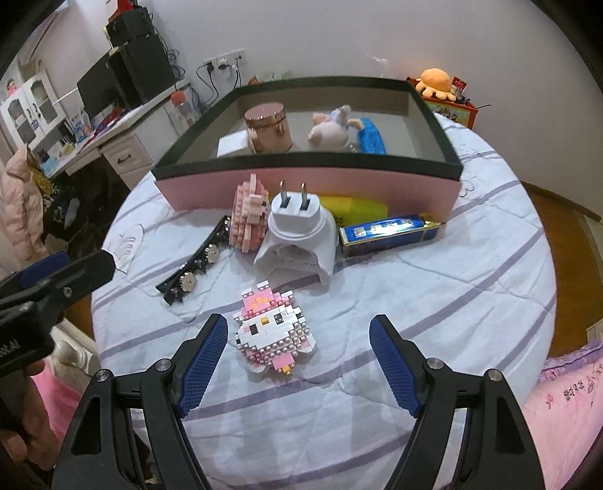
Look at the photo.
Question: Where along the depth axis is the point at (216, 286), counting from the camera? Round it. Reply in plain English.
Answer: The photo places the point at (216, 286) at a depth of 17 cm.

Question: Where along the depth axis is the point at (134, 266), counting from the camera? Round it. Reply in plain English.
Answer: The photo places the point at (134, 266) at a depth of 20 cm.

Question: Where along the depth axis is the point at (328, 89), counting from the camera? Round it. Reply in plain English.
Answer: The photo places the point at (328, 89) at a depth of 29 cm.

